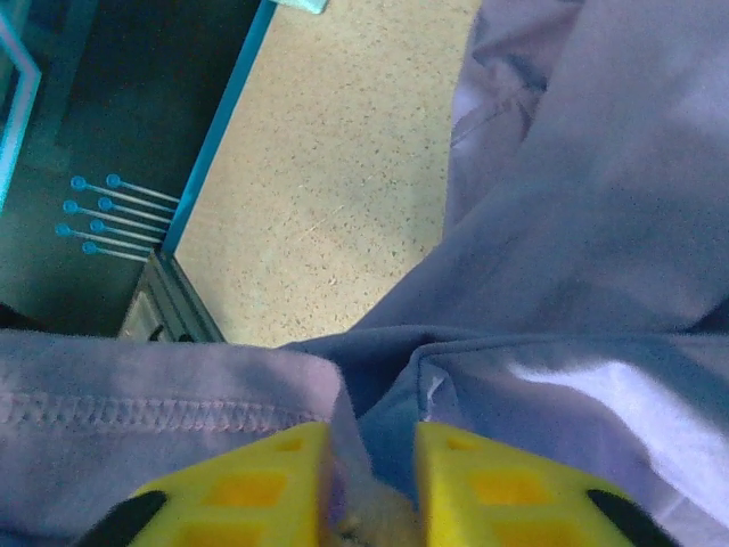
Which is closer to where the photo was taken from, the spot at pixel (37, 300) or the t-shirt at (592, 205)? The t-shirt at (592, 205).
Which is closer to where the photo was taken from, the spot at pixel (160, 230) or the spot at pixel (203, 247)? The spot at pixel (203, 247).
Which is closer to where the photo was taken from, the spot at pixel (18, 106) or the spot at pixel (530, 280)? The spot at pixel (530, 280).
Which is closer to where the photo was taken from, the spot at pixel (273, 129) or the spot at pixel (621, 141)? The spot at pixel (621, 141).
In the actual world, the spot at pixel (18, 106) is how far from the spot at pixel (160, 230)? 234 mm.
